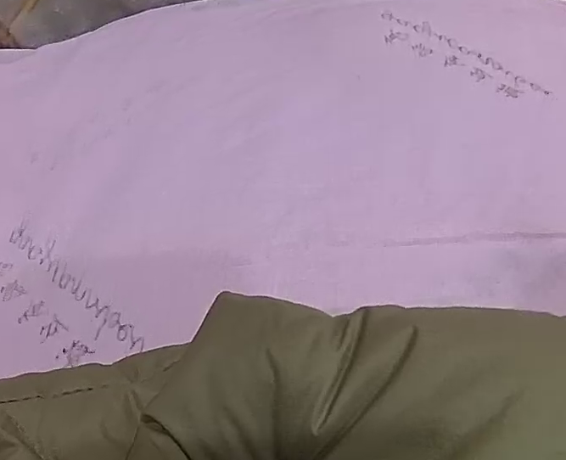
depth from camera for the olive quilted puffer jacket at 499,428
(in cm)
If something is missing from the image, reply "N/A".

9.4

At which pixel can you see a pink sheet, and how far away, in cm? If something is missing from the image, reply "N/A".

244,156, 22.3 cm

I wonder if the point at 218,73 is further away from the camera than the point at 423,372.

Yes.

